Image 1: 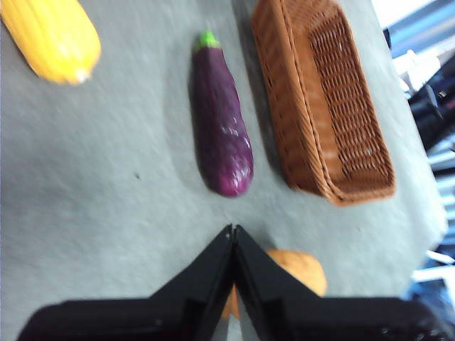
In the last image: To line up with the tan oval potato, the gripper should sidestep right.
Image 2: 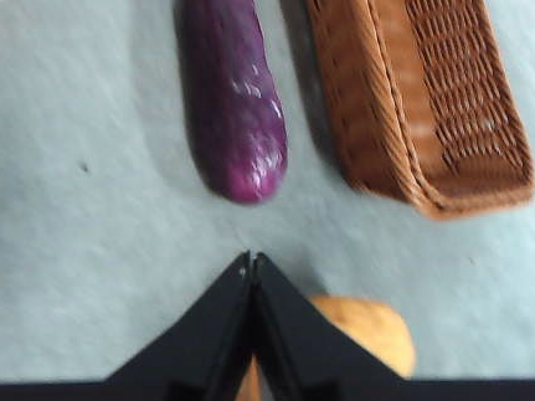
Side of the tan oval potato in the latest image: right.
